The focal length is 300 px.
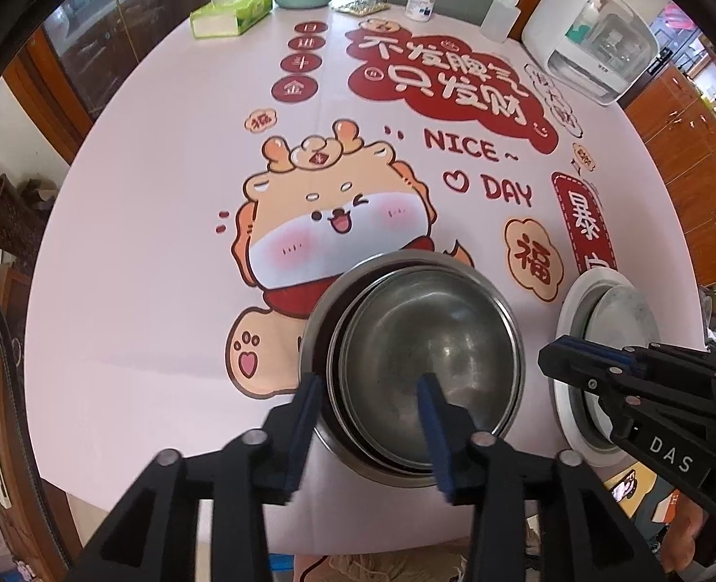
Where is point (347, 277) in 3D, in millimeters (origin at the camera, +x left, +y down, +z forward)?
(7, -8, 183)

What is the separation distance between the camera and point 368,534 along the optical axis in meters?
0.181

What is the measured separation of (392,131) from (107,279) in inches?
12.72

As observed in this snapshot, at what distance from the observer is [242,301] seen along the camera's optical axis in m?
0.221

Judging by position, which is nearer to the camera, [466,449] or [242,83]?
[466,449]

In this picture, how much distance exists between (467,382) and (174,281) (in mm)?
234

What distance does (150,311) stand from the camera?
0.208m

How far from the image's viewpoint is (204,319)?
0.213 m

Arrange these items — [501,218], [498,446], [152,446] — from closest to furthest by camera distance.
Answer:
[498,446] → [152,446] → [501,218]

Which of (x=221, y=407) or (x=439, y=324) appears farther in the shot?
(x=221, y=407)

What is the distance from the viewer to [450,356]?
0.550ft

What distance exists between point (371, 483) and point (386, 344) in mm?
121

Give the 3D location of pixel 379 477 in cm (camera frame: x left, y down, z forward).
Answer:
(-1.2, 10.7, 15.0)

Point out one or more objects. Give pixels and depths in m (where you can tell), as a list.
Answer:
- white appliance [590,43]
- grey patterned plate [625,317]
- white plate [570,317]: 0.235 m
- green tissue box [233,11]
- squeeze bottle [501,15]
- pink cloth [172,219]: 0.232 m

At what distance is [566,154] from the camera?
33.6 cm

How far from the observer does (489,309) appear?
17.2cm

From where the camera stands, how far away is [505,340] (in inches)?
6.66

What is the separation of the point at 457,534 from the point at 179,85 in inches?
23.85
